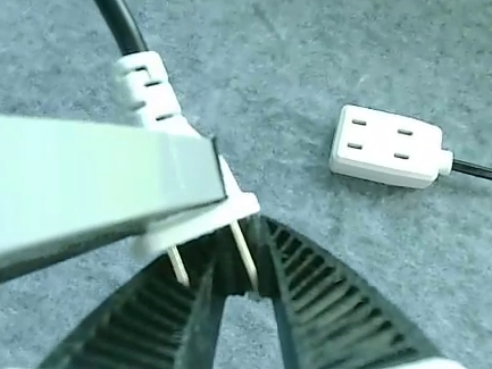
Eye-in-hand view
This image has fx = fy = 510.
How far should the jaws open to grab the white plug seen at (380,145)? [inches]
1.3
What is the distance between the camera and the white plug seen at (380,145)? [inches]
9.5
What does the white plug seen at (380,145) measure lengthwise? [inches]
2.3
